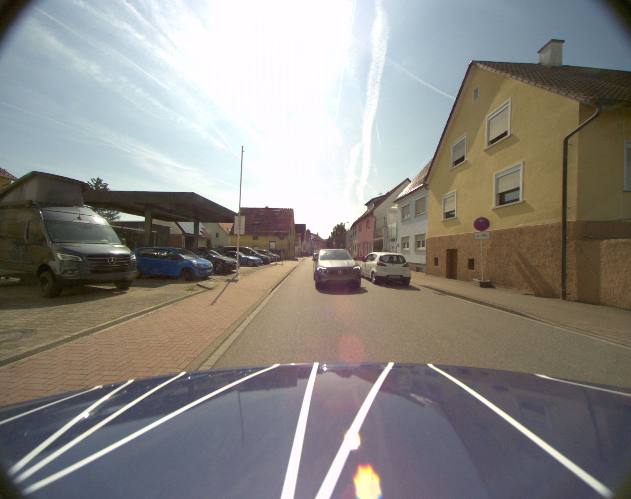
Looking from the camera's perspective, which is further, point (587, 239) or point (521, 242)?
point (521, 242)

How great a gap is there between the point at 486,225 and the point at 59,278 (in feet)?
46.4

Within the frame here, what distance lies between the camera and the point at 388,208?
2255 cm

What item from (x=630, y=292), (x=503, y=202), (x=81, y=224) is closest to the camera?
(x=630, y=292)

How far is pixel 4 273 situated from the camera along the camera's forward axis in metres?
5.70

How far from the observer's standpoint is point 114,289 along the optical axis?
7.20m

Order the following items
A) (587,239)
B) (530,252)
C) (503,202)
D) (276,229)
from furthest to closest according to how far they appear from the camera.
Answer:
1. (276,229)
2. (503,202)
3. (530,252)
4. (587,239)

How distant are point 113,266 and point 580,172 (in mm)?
14083

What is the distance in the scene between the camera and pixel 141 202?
37.7ft

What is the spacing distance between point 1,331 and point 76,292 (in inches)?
98.2

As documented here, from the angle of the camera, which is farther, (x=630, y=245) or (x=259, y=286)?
(x=259, y=286)

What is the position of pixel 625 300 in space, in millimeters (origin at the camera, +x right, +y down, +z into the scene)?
(7469, 1168, 5357)

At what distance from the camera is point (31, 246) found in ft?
19.0

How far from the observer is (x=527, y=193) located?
788cm

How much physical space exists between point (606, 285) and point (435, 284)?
584 cm

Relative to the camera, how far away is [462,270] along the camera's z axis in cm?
1110

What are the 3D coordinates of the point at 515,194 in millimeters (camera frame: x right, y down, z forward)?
(7870, -2287, 8760)

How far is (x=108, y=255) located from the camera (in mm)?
6757

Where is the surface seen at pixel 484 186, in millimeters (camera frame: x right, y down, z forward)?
(7422, -2869, 9778)

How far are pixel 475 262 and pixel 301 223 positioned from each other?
5782 cm

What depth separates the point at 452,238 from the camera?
12.0m

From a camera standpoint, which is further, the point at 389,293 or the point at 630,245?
the point at 389,293

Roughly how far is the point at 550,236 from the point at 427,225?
8.20 m
